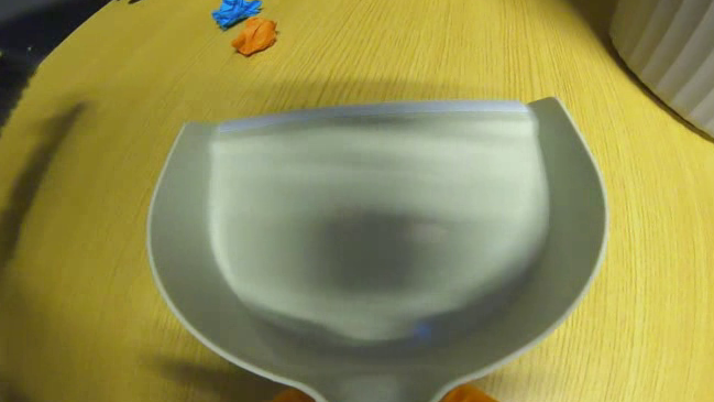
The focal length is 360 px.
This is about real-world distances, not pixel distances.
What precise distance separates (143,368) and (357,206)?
0.511 ft

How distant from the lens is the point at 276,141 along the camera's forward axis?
19.0cm

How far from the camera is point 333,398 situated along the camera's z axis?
0.102m

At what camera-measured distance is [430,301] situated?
144 millimetres

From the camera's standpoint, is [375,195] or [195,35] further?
[195,35]

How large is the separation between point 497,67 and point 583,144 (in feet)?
0.347

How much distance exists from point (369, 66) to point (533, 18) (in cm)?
17.0

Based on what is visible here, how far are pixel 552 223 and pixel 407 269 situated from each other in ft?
0.245

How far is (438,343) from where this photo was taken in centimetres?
13.3

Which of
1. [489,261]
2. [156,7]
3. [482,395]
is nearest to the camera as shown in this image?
[482,395]

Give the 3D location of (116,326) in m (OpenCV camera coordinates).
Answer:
(-0.143, 0.079, 0.158)

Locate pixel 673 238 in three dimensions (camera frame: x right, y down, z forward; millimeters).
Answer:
(181, 20, 140)

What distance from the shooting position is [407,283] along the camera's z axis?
0.149 metres

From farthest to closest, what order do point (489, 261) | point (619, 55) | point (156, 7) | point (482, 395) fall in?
1. point (156, 7)
2. point (619, 55)
3. point (489, 261)
4. point (482, 395)

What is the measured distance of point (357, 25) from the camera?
25.1 centimetres

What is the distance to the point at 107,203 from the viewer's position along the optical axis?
199 mm

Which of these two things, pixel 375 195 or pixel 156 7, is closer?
pixel 375 195

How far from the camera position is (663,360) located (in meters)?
0.110

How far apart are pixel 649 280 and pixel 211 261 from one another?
0.739 feet

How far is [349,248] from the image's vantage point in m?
0.161

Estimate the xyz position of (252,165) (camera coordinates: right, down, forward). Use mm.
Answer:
(-57, -22, 186)

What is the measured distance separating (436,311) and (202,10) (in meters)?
0.397

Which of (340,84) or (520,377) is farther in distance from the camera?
(340,84)
